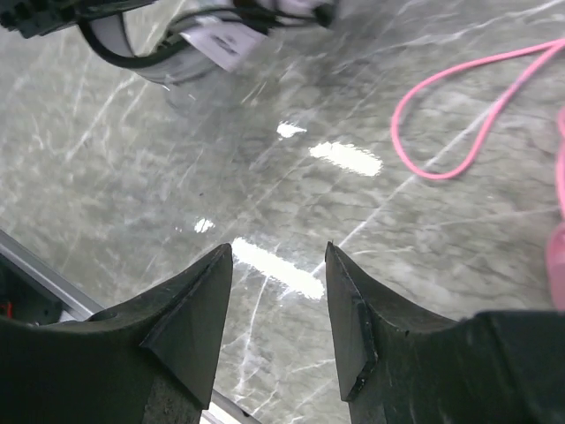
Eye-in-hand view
What is the distance between the camera and the spot at [270, 313]? Use inches. Leave out the unit. -> 12.0
farther from camera: the spot at [123, 253] than the spot at [304, 169]? -> Yes
From this vantage point, how far off is the spot at [150, 244]? Use inches. Leave out the unit. -> 13.8
What distance is the spot at [309, 141] from the camera at? Use inches. Leave out the unit. -> 11.9
i need the depth for the spot at [118, 238]
Use inches. Leave out the unit. -> 14.3
Quick sanity check: the spot at [183, 199] more than 28 in out from the camera? -> No
